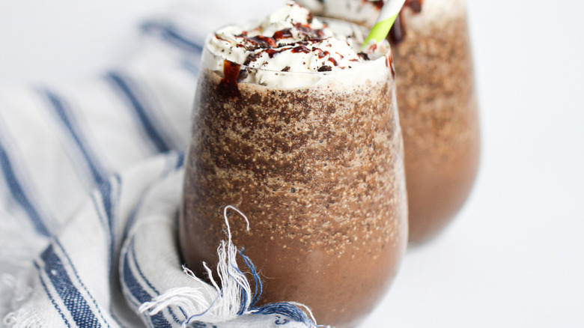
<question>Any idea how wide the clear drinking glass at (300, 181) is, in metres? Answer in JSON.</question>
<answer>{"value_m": 0.099}</answer>
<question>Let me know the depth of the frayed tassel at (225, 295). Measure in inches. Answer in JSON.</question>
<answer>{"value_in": 13.7}</answer>
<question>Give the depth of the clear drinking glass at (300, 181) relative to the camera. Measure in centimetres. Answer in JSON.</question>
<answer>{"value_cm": 35.0}</answer>
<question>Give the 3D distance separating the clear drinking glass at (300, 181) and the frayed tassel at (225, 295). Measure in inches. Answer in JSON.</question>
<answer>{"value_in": 2.1}</answer>
